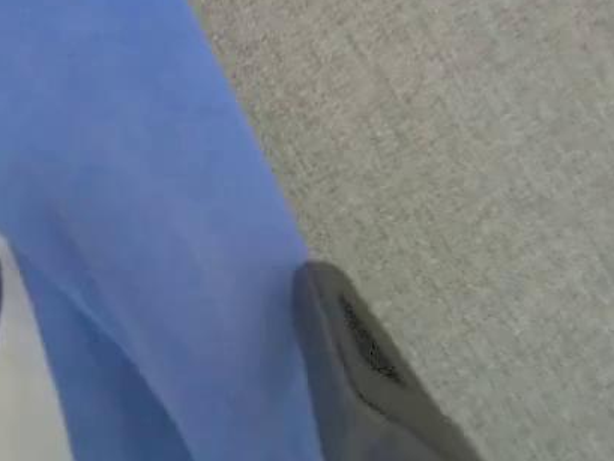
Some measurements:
Question: In this image, is the point at x=266, y=87 over 24cm away from the camera? Answer in JSON.
Answer: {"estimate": false}

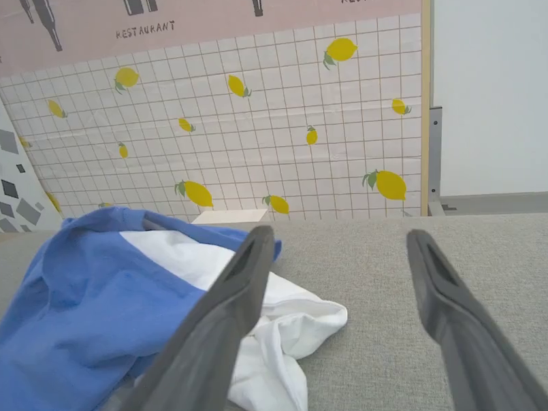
Question: In this image, is the point at x=336, y=230 over 70cm away from the camera? Answer in JSON.
Answer: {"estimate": false}

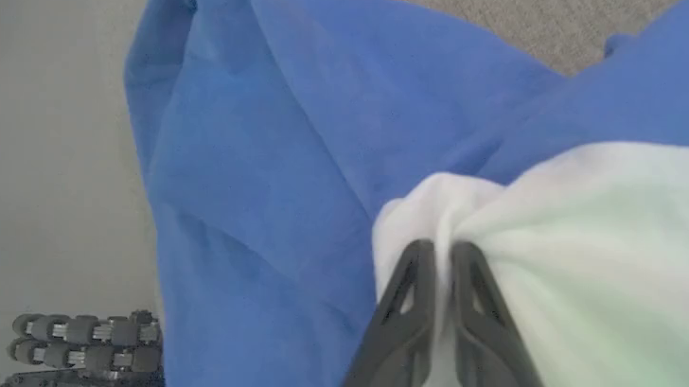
Question: In this image, is the point at x=548, y=31 over 5cm away from the camera? Answer in JSON.
Answer: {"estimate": true}

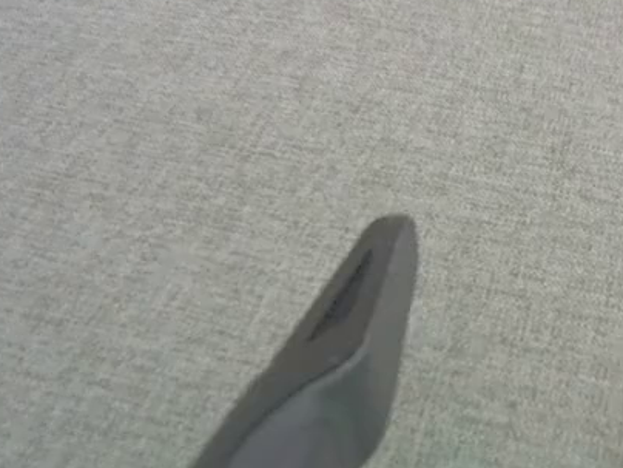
Question: In this image, is the point at x=562, y=206 over 30cm away from the camera? Answer in JSON.
Answer: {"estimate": false}

